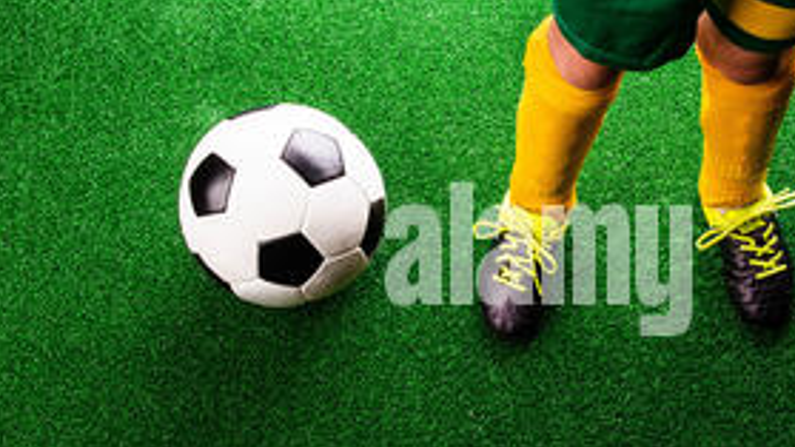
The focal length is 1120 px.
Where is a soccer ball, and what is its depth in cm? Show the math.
Pixel: (283, 206)
Edge pixels: (186, 175), (380, 234)
Size in pixels = √((380 − 186)² + (234 − 175)²) = 203 px
Real size ≈ 21.4 cm
Distance = focal length × real size / size in pixels = 1120 × 21.4 / 203 = 118.1 cm
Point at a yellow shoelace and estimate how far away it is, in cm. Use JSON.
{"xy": [756, 226], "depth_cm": 130.5}
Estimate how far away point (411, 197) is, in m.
1.380
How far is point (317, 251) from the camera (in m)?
1.187
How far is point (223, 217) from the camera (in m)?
1.167
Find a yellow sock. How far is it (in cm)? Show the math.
Pixel: (554, 129)
Edge pixels: (548, 206), (551, 21)
Size in pixels = √((551 − 548)² + (206 − 21)²) = 185 px
Real size ≈ 18.6 cm
Distance = focal length × real size / size in pixels = 1120 × 18.6 / 185 = 112.6 cm
